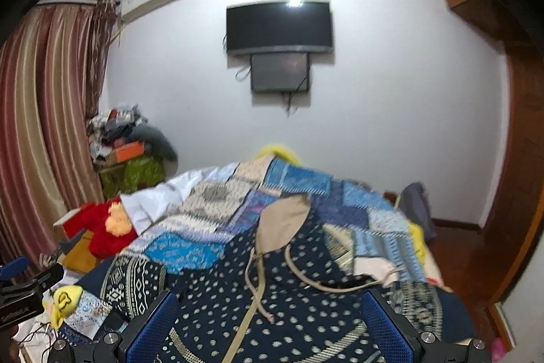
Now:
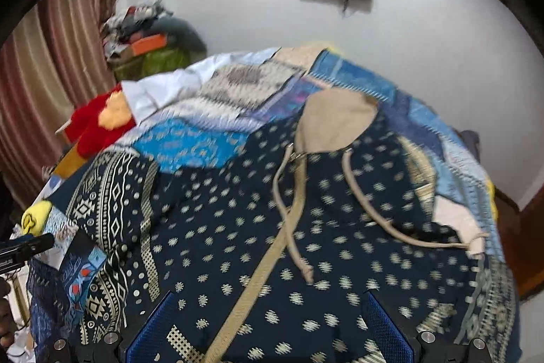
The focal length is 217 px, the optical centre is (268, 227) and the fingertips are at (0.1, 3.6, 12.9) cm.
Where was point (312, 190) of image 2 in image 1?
[268, 275]
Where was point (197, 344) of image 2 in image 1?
out of view
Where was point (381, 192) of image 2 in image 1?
[311, 266]
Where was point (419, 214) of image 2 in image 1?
[337, 273]
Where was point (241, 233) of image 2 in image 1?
[230, 306]
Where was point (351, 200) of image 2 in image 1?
[293, 276]
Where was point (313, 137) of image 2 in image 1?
[266, 241]
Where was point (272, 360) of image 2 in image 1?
[257, 362]
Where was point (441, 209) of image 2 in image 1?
[359, 265]
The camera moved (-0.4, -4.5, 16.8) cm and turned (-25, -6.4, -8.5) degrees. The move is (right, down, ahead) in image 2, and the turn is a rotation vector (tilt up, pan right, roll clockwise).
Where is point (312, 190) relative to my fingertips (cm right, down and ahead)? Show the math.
In image 1: (268, 275)
Lens distortion: too large to triangulate
Depth ≈ 24.6 cm
Right of the camera ≈ 5.1 cm
Down from the camera ≈ -4.3 cm
From the fingertips = (right, down, depth) - fingertips = (5.1, -4.3, 24.6) - (0.1, 3.6, 12.9) = (5.0, -7.9, 11.7) cm
Between the fingers? no
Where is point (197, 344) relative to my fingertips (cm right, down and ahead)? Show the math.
In image 1: out of view, so can't triangulate
Depth ≈ 15.9 cm
Right of the camera ≈ -6.1 cm
Down from the camera ≈ 10.1 cm
From the fingertips = (right, down, depth) - fingertips = (-6.1, 10.1, 15.9) - (0.1, 3.6, 12.9) = (-6.2, 6.5, 3.0) cm
Between the fingers? no
